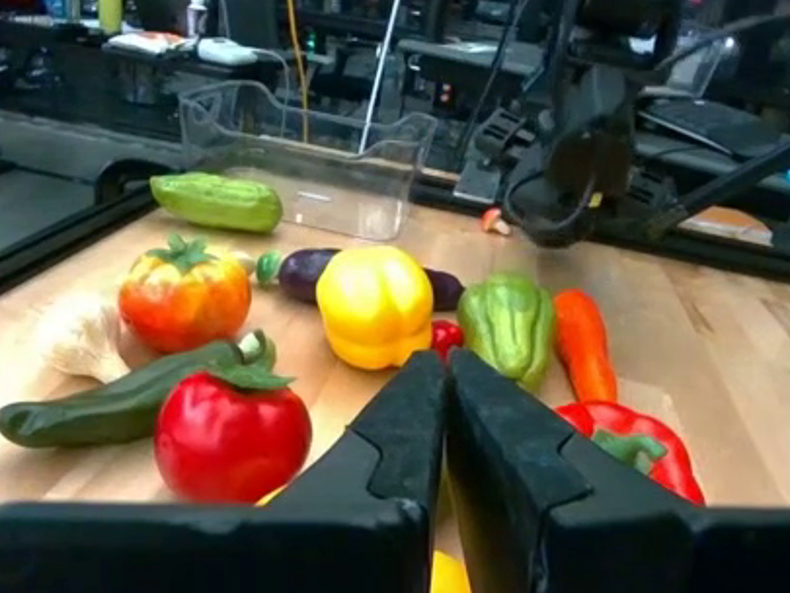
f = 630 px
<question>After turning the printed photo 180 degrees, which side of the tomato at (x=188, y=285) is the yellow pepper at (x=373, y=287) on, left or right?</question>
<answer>left</answer>
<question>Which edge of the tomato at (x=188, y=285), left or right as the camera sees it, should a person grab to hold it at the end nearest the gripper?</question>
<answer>right</answer>
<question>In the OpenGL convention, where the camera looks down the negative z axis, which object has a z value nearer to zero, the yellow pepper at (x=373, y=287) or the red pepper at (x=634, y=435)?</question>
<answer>the red pepper</answer>
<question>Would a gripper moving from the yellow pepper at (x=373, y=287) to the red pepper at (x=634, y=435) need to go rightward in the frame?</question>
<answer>yes</answer>
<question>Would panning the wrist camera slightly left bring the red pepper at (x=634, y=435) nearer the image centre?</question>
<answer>no</answer>
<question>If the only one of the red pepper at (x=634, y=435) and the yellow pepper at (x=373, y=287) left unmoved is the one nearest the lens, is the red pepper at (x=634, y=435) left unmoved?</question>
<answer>yes</answer>
